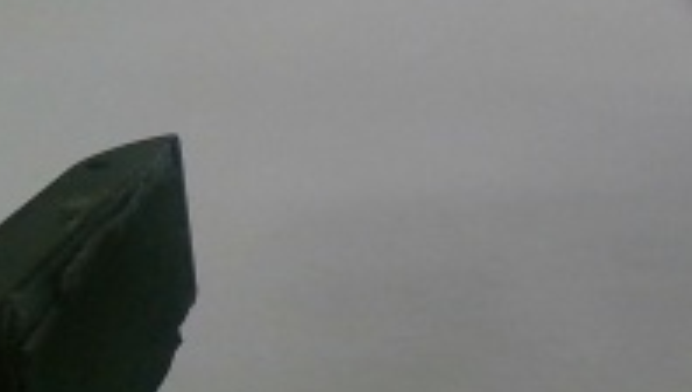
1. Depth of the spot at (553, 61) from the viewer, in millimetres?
about 228 mm
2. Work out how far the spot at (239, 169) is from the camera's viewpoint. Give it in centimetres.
about 20.9 cm
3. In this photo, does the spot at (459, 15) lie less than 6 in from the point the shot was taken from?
no
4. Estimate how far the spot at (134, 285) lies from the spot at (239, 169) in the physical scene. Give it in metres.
about 0.128 m
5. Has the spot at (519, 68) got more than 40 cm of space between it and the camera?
no
